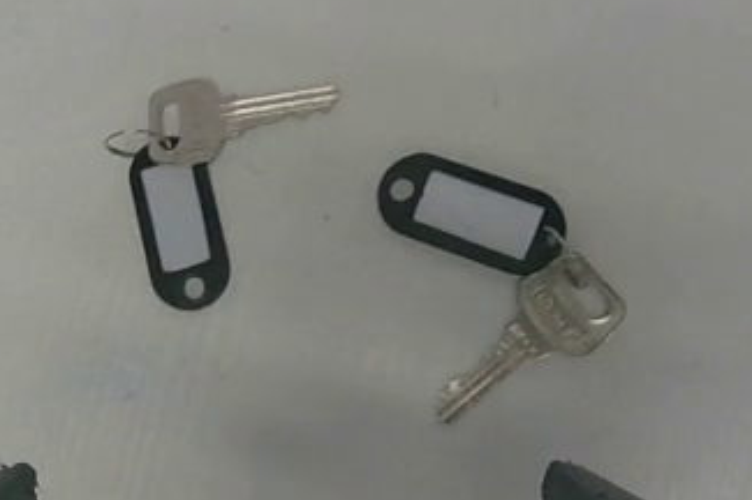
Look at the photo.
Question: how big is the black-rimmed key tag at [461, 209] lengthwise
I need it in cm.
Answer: That's around 4.8 centimetres.

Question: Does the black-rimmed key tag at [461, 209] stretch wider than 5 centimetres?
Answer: no

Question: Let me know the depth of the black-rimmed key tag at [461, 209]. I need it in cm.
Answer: 22.6 centimetres or so.

